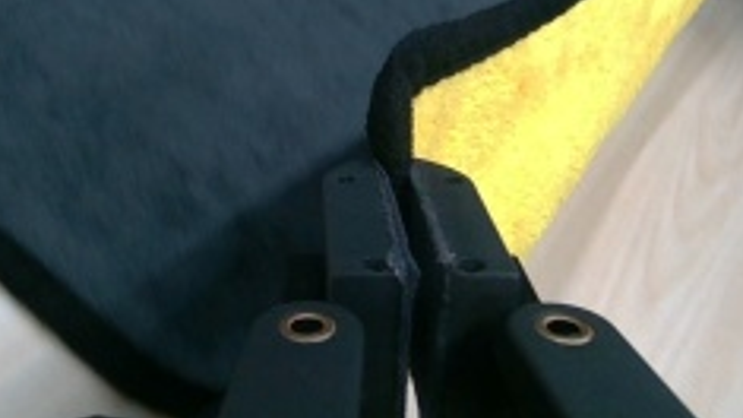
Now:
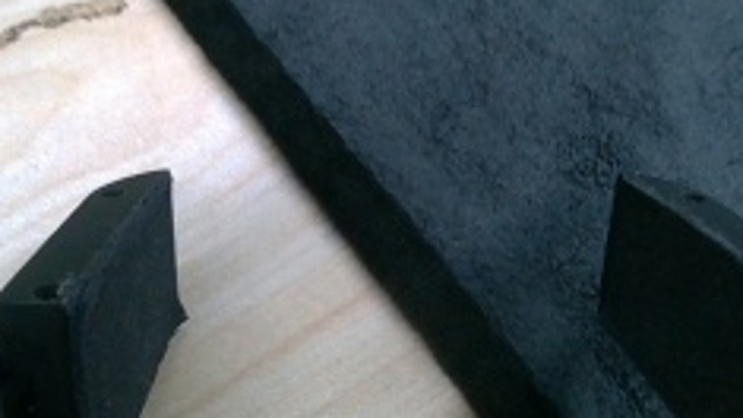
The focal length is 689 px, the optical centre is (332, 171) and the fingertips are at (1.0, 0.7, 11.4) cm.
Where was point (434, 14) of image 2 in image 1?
[64, 127]
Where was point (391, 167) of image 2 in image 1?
[43, 245]
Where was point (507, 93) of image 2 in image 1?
[122, 177]
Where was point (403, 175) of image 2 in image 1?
[50, 246]
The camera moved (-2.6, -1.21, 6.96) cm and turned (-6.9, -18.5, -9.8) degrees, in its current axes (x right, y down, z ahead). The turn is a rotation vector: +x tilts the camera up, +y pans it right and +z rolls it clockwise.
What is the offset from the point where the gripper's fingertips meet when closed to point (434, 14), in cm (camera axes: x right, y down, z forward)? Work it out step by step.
Match in image 1: (64, 127)
Lens distortion: small
Corrected for the turn = (64, 127) rotated by (6.9, 18.5, 9.8) degrees = (313, 23)
Disparity in x = 313 − 434 = -121 px
Pixels from centre = 313 − 332 = -19 px
Depth = (focal length × move right − pixels from centre × move ahead) ÷ disparity = (689 × (-2.6) − (-19) × 6.96) ÷ (-121) = (-1791.4 − (-132.24)) ÷ (-121) = -1659.16 ÷ (-121) = 13.7 cm
Right of the camera = (x − centre x) × depth ÷ focal length = (434 − 332) × 13.7 ÷ 689 = 2.0 cm
Down from the camera = (y − centre y) × depth ÷ focal length = (14 − 171) × 13.7 ÷ 689 = -3.1 cm
Offset = (right, down, depth) − fingertips = (2.0, -3.1, 13.7) − (1.0, 0.7, 11.4) = (1.0, -3.8, 2.3) cm
If I closed now, would that point be between the fingertips? no
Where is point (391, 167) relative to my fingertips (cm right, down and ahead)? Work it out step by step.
Match in image 1: (43, 245)
Lens distortion: small
Corrected for the turn = (43, 245) rotated by (6.9, 18.5, 9.8) degrees = (280, 131)
Disparity in x = 280 − 391 = -111 px
Pixels from centre = 280 − 332 = -52 px
Depth = (focal length × move right − pixels from centre × move ahead) ÷ disparity = (689 × (-2.6) − (-52) × 6.96) ÷ (-111) = (-1791.4 − (-361.92)) ÷ (-111) = -1429.48 ÷ (-111) = 12.9 cm
Right of the camera = (x − centre x) × depth ÷ focal length = (391 − 332) × 12.9 ÷ 689 = 1.1 cm
Down from the camera = (y − centre y) × depth ÷ focal length = (167 − 171) × 12.9 ÷ 689 = -0.1 cm
Offset = (right, down, depth) − fingertips = (1.1, -0.1, 12.9) − (1.0, 0.7, 11.4) = (0.1, -0.8, 1.5) cm
If I closed now, would that point be between the fingertips? no
